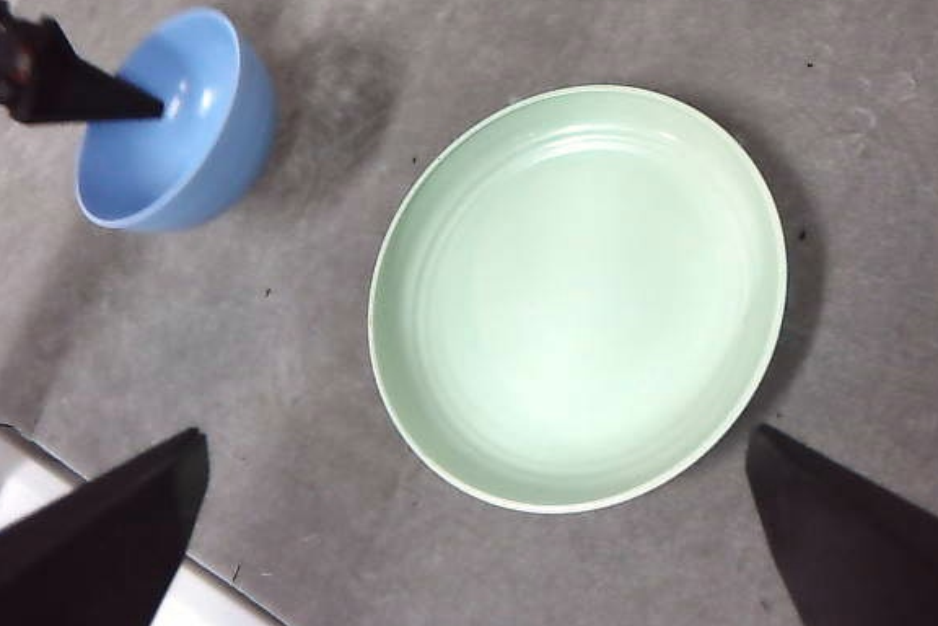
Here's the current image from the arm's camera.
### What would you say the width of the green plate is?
approx. 19.2 cm

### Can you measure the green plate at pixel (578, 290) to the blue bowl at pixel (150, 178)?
approx. 29.5 cm

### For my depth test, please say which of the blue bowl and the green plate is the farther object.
the blue bowl

